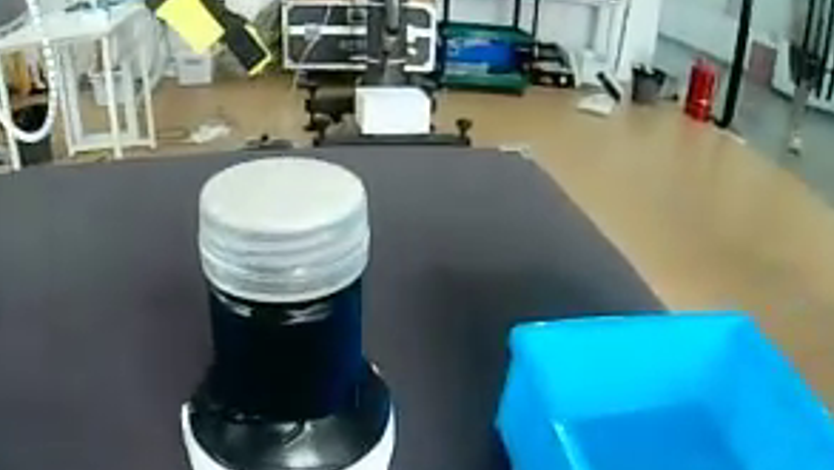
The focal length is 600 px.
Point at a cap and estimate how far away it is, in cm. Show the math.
Pixel: (283, 220)
Endpoints: (200, 229), (368, 229)
Span in the image = 368 - 200 = 168 px
Actual span ≈ 3.8 cm
Depth = focal length · actual span / span in the image = 600 · 3.8 / 168 = 13.6 cm
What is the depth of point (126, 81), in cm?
251.0
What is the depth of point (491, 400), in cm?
36.5
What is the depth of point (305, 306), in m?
0.14
